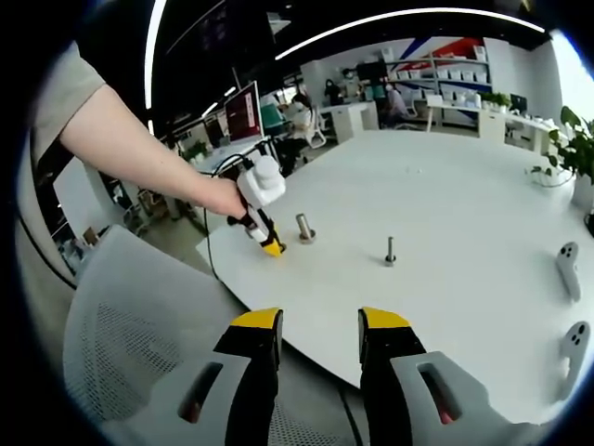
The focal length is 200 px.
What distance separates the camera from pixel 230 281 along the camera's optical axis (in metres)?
0.39

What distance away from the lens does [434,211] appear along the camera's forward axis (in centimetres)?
38.4

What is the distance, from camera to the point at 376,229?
398 millimetres

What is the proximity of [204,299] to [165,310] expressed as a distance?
109 mm

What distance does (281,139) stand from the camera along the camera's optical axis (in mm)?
2687

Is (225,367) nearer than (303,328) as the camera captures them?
Yes

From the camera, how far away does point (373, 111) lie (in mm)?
3360

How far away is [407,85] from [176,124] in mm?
6165

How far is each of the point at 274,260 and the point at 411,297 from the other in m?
0.28

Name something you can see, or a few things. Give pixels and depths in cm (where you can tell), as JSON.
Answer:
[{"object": "stud", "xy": [303, 227], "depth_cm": 40.4}, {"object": "slimmer bolt", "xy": [390, 249], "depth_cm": 29.2}, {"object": "mesh chair", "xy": [121, 316]}]

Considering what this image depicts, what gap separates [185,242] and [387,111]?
14.159 ft

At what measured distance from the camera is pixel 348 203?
1.659 ft

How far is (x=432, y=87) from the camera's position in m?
3.31

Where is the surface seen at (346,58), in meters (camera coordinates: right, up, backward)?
(0.918, 4.431, -3.843)

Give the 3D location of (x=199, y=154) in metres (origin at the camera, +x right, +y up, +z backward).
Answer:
(-1.804, 1.093, -2.629)

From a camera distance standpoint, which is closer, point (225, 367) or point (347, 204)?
point (225, 367)

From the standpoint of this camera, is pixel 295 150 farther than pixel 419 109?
No

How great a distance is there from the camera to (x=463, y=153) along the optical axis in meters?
0.59
